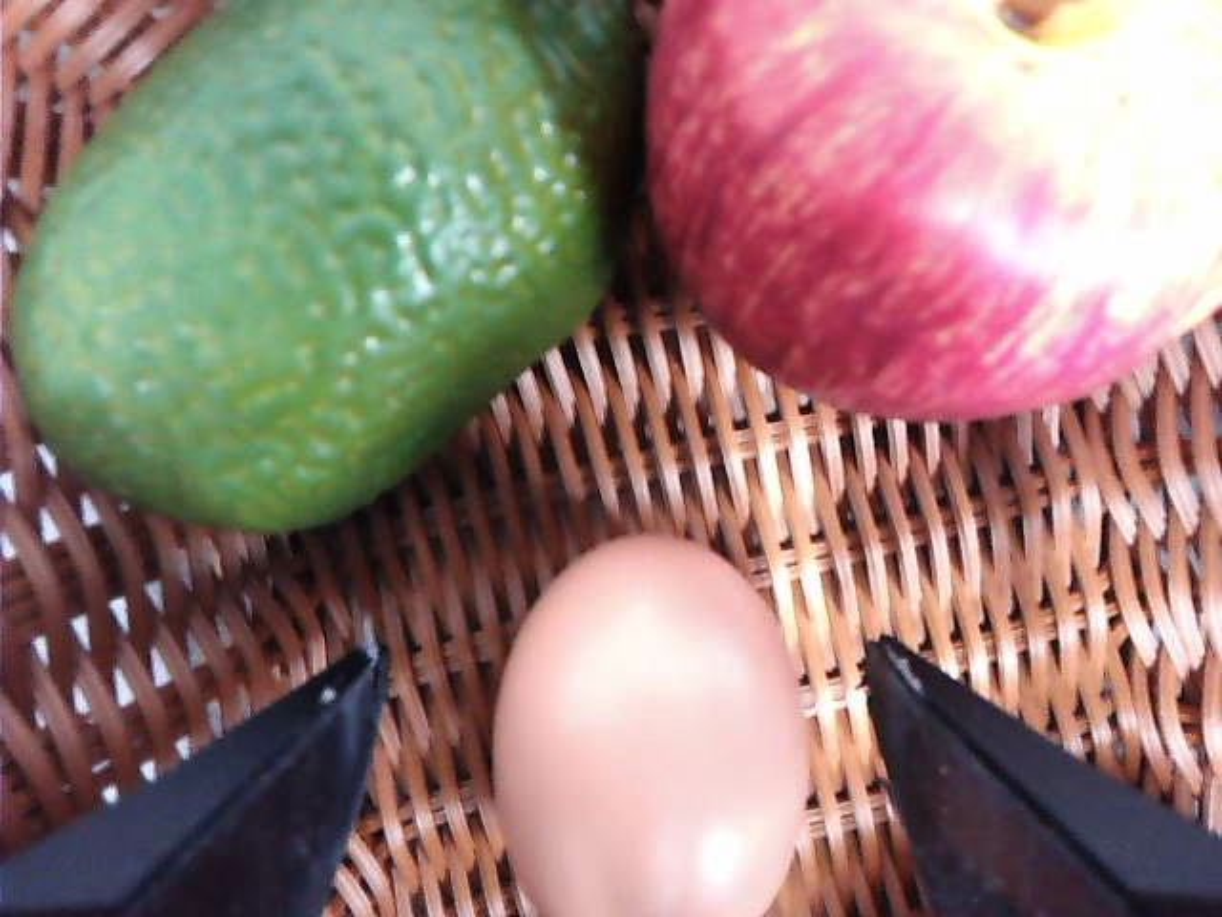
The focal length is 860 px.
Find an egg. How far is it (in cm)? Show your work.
Position in the image: (652, 768)
Endpoints: (495, 725), (802, 725)
Apparent size = 802 - 495 = 307 px
Physical size ≈ 4.0 cm
Distance = focal length * physical size / apparent size = 860 * 4.0 / 307 = 11.2 cm
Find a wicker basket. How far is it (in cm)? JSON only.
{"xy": [1037, 549], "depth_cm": 14.0}
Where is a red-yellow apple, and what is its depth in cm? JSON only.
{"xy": [940, 209], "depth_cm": 6.9}
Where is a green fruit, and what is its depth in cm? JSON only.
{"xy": [350, 209], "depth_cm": 8.3}
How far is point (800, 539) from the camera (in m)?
0.14
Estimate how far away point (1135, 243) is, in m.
0.07
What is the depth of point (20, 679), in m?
0.10
